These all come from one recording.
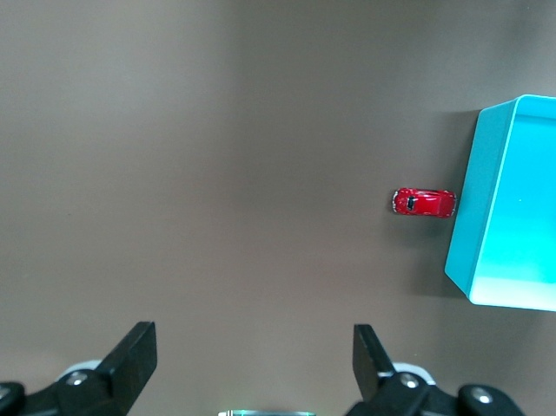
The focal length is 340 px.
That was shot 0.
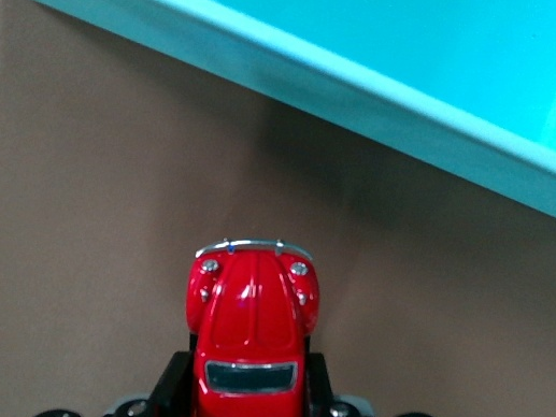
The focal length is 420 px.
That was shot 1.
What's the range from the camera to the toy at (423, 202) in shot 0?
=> 568 mm.
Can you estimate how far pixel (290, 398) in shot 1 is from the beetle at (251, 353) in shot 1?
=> 18 mm.
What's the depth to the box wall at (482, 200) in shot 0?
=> 526 mm.
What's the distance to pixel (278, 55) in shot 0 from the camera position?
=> 540 mm.
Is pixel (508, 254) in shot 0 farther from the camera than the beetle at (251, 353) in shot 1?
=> Yes.
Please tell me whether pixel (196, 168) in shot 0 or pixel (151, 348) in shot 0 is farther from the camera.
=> Pixel (196, 168) in shot 0.
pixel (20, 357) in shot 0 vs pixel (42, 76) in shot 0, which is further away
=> Pixel (20, 357) in shot 0.
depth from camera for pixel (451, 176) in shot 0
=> 591 mm.
